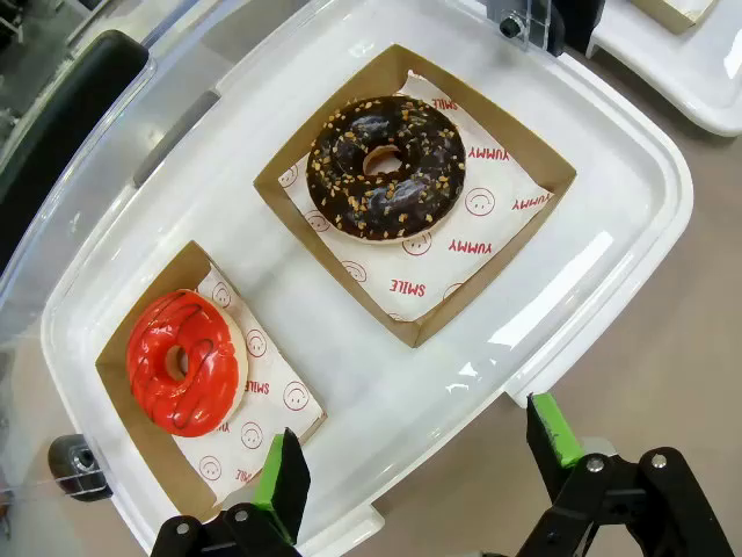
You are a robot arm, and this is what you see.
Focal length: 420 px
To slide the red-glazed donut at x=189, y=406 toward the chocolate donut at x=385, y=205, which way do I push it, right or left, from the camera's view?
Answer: right
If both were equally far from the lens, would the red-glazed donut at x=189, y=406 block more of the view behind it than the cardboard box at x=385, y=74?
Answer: no
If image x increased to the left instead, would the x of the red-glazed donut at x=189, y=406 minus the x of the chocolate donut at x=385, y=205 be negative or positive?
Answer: positive
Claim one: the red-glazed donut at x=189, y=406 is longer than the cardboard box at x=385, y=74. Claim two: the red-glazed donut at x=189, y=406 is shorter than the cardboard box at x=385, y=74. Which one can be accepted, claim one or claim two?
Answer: claim two
